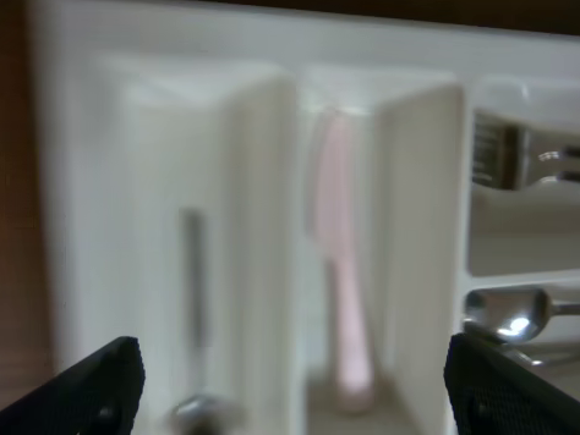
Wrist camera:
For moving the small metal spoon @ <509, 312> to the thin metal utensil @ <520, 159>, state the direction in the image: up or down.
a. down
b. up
b.
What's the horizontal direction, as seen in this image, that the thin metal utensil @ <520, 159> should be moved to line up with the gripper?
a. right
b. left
b.
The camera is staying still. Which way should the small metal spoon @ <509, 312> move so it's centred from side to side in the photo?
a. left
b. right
a.
